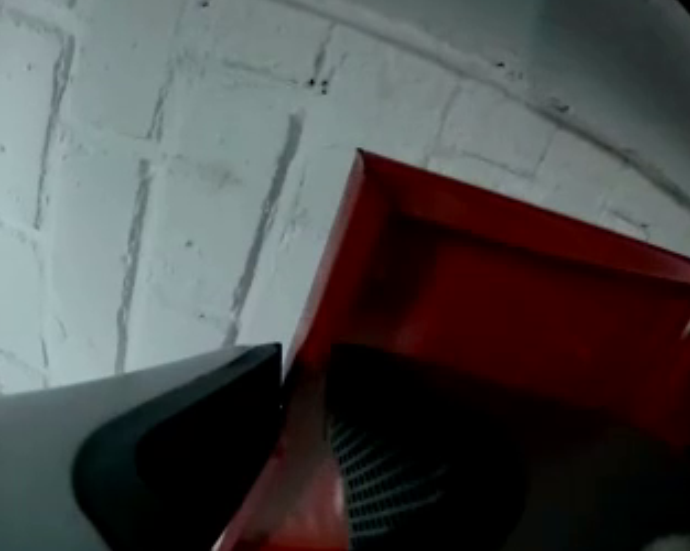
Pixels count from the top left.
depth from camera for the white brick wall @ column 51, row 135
12.4 centimetres

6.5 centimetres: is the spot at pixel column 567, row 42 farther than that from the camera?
yes

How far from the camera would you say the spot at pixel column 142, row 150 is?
13.5 centimetres

